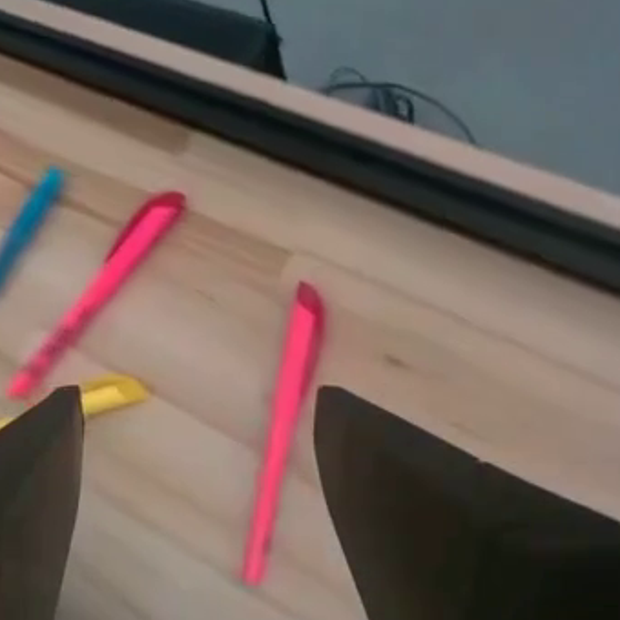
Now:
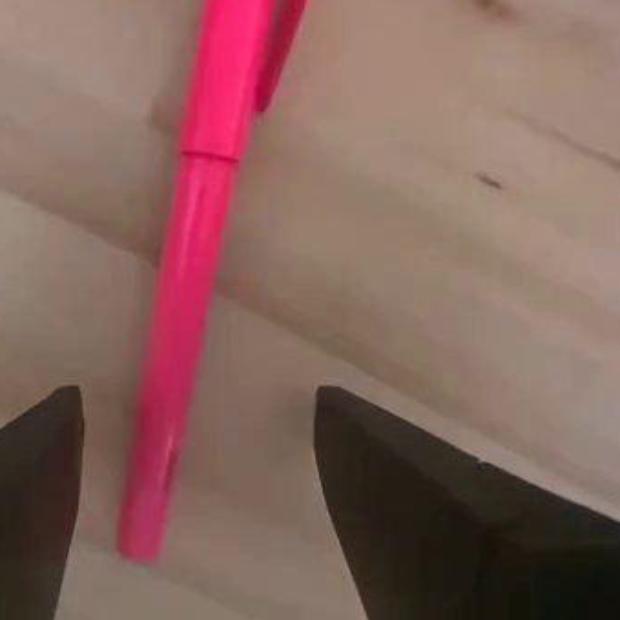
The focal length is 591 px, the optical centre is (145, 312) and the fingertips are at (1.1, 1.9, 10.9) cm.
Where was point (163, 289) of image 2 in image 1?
[267, 464]
